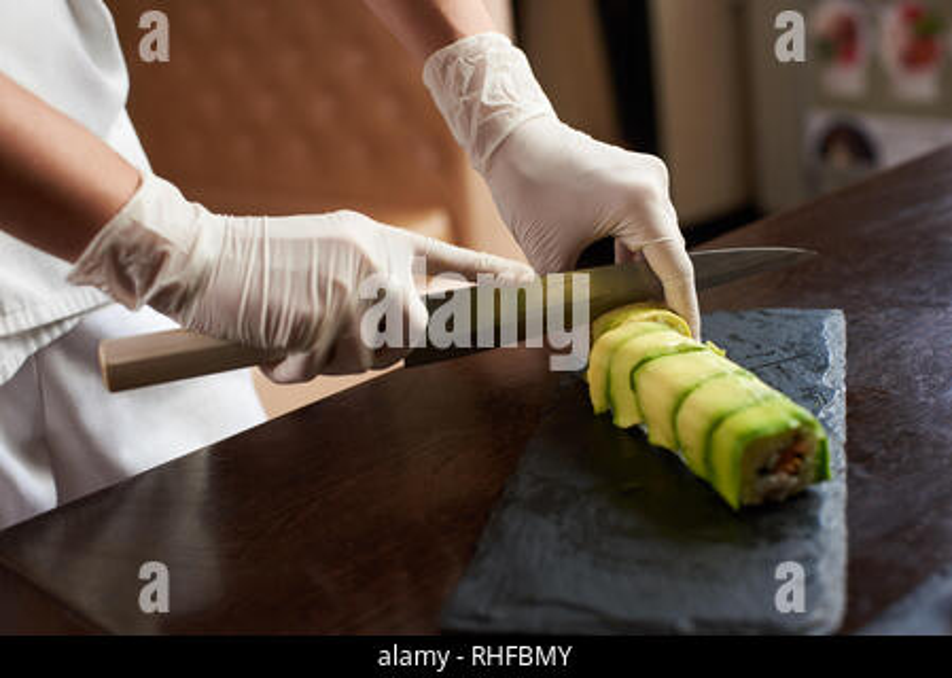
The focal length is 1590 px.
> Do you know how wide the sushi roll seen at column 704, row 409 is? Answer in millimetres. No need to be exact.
About 51mm
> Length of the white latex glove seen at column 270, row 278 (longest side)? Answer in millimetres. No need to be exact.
About 227mm
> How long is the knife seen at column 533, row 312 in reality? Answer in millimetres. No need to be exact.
About 363mm
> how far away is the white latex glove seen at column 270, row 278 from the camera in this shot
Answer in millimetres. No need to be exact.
About 809mm
